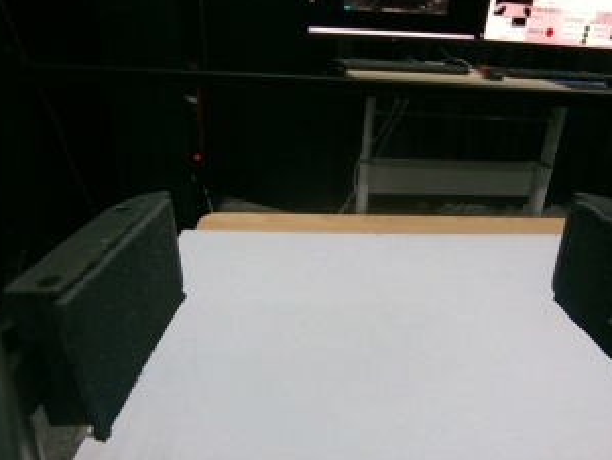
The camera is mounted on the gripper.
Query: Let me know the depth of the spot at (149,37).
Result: about 134.7 cm
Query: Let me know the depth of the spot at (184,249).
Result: about 43.5 cm
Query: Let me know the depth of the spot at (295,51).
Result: about 188.2 cm
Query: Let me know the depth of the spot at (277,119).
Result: about 201.6 cm
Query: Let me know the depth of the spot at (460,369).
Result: about 28.2 cm
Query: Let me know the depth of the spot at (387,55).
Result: about 176.8 cm
